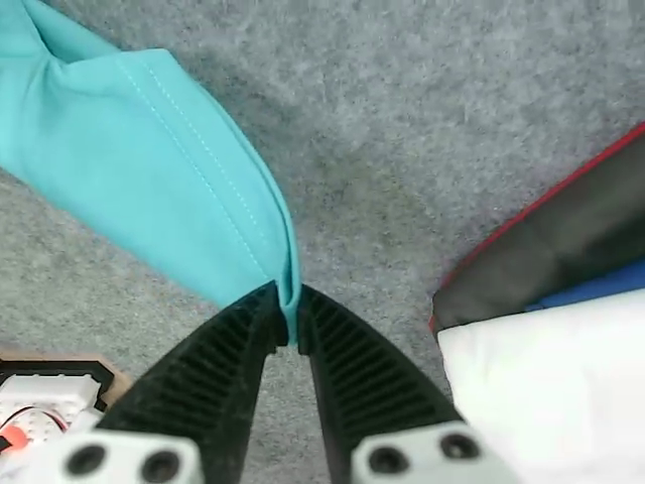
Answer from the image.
Check which of the point at (123, 331) and the point at (86, 228) is farther from the camera.
point at (123, 331)

The point at (123, 331) and the point at (486, 326): distance (m)?
0.178

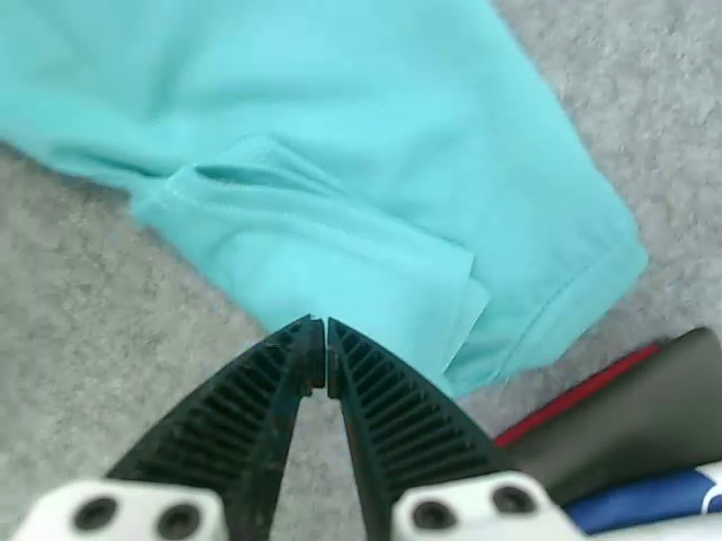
Check which of the point at (35, 458) and the point at (660, 43) is farther from the camera.
point at (35, 458)

The point at (267, 150) and the point at (284, 277): distance (m)?
0.045

